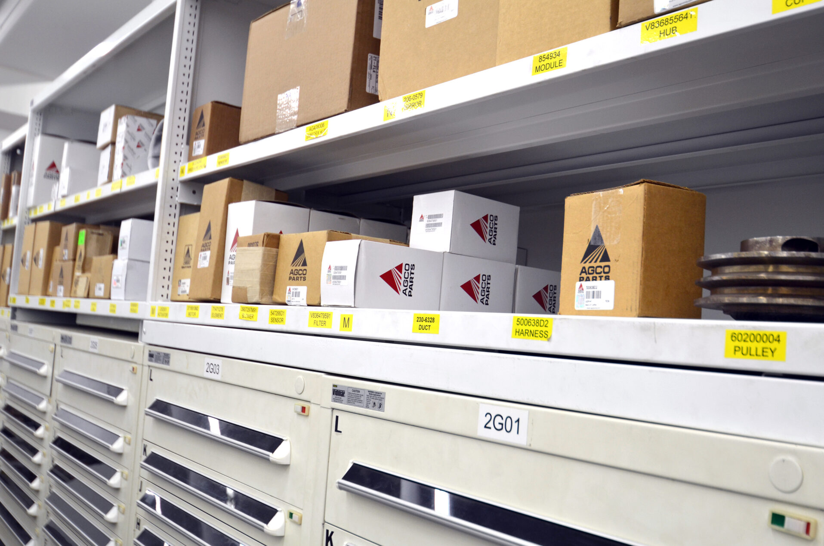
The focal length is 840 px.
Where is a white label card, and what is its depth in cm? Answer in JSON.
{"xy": [503, 423], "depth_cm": 158.9}
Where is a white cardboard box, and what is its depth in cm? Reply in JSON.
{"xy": [380, 276], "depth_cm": 192.4}
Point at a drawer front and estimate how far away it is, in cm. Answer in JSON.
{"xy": [237, 431], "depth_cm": 215.0}
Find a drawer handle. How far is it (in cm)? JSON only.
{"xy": [223, 432], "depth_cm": 217.6}
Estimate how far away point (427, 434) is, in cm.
171.0
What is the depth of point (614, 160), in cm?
207.5
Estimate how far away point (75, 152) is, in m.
3.922
